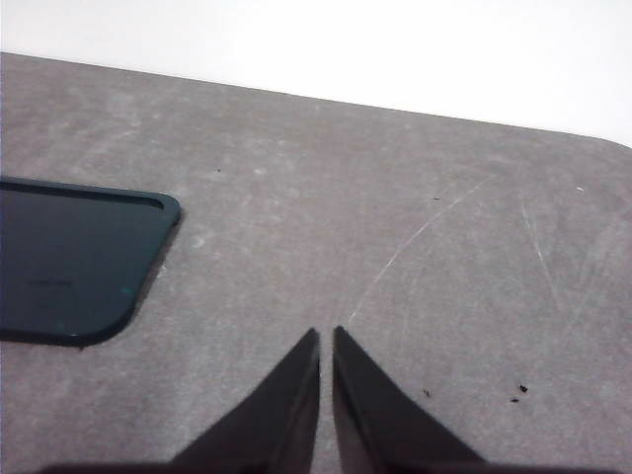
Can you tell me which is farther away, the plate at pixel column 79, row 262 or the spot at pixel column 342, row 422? The more distant is the plate at pixel column 79, row 262.
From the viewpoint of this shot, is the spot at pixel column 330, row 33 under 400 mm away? No.
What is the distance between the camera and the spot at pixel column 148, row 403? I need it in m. 0.227 m, roughly.
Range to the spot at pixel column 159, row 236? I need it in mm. 334 mm from the camera.
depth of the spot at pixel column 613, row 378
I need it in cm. Its depth is about 28.9 cm.
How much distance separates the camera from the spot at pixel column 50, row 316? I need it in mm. Depth: 258 mm.
